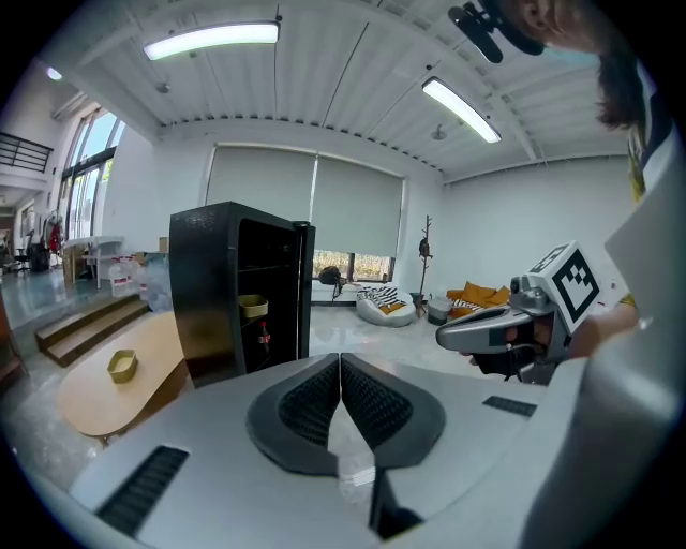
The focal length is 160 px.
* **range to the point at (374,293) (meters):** 2.5
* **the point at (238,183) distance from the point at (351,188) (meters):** 1.8
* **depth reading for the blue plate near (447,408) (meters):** not visible
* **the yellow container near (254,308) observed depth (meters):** 0.5
